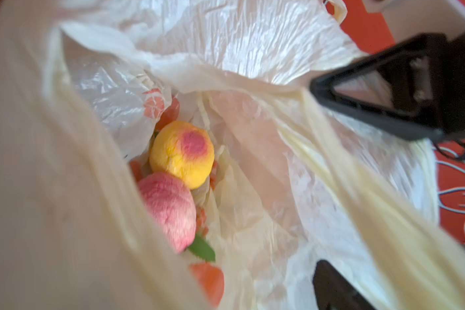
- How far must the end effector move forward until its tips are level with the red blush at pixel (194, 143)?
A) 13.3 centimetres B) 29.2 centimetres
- A
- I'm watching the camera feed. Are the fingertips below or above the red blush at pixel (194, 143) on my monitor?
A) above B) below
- B
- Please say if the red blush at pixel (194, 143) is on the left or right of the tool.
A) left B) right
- A
